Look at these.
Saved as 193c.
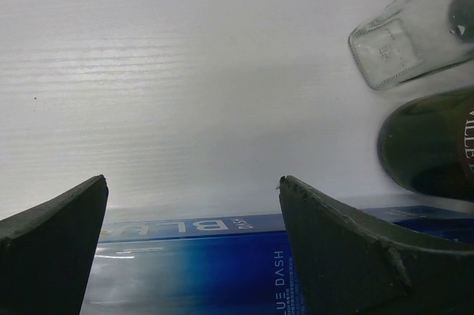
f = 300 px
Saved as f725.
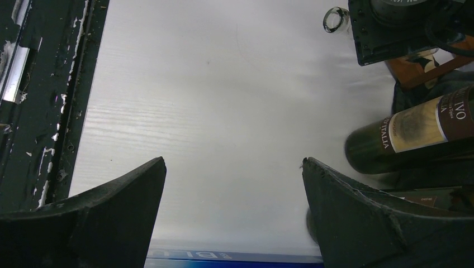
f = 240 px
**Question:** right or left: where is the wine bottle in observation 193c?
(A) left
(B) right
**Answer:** (B)

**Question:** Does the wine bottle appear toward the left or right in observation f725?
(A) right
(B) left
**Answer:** (A)

